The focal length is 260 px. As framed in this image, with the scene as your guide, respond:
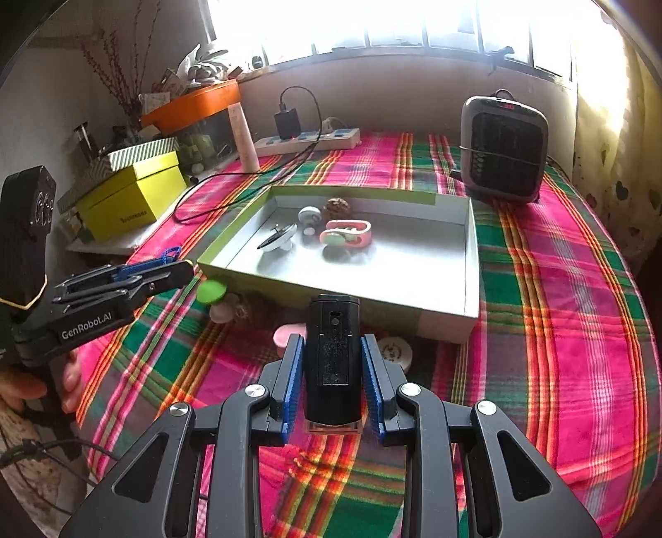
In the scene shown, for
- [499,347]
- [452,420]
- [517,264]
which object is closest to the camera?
[452,420]

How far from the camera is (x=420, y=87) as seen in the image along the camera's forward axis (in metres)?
0.443

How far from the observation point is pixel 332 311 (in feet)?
0.388

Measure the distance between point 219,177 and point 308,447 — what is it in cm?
52.2

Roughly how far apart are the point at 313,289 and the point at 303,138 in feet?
1.420

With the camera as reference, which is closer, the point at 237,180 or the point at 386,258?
the point at 386,258

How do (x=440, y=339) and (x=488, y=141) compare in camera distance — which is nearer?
(x=440, y=339)

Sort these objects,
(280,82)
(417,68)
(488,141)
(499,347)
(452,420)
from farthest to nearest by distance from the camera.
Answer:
(280,82), (417,68), (488,141), (499,347), (452,420)

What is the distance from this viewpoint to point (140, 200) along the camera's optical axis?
0.381m

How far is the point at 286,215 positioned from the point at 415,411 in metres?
0.283

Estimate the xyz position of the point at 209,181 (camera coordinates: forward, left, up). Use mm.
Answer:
(485, 260, 211)

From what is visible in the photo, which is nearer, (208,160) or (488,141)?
(488,141)

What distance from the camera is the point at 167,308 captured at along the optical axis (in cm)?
24.2

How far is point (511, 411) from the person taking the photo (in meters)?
0.119

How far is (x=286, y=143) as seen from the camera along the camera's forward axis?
0.490 meters

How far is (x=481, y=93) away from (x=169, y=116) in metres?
0.755

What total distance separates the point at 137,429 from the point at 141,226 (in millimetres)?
426

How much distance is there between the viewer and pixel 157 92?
402mm

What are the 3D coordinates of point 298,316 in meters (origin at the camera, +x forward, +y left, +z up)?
(0.205, 0.025, -0.031)

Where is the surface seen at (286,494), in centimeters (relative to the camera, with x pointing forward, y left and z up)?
(11.2, 2.6, -13.3)

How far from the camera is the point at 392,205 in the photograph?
0.263m

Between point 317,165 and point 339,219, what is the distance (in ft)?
0.663

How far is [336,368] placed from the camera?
0.336 ft
